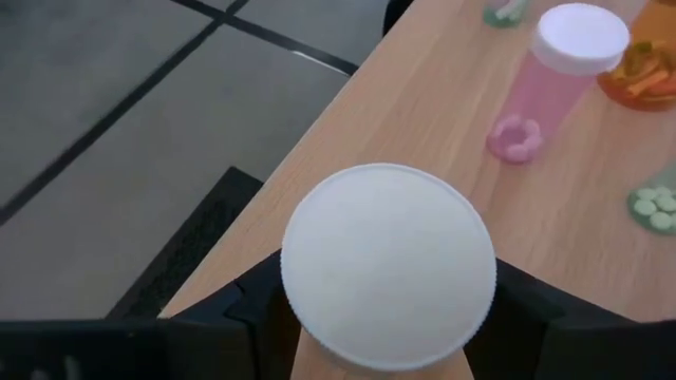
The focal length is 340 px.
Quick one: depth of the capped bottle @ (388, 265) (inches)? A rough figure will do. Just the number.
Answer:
3
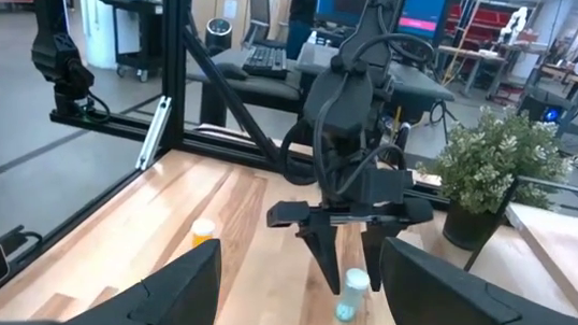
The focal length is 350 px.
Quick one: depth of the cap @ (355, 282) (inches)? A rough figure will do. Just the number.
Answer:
15
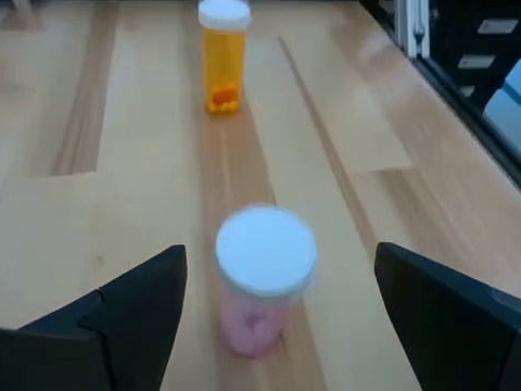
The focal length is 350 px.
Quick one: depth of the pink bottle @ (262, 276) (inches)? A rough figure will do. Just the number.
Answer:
3
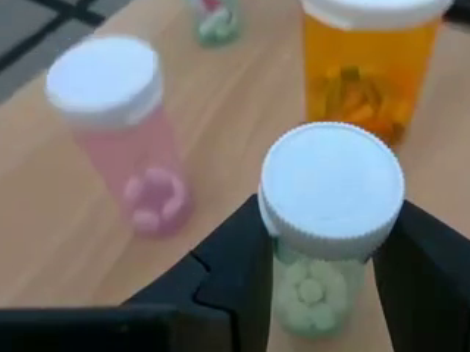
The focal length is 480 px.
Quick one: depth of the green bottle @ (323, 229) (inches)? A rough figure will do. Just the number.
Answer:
3
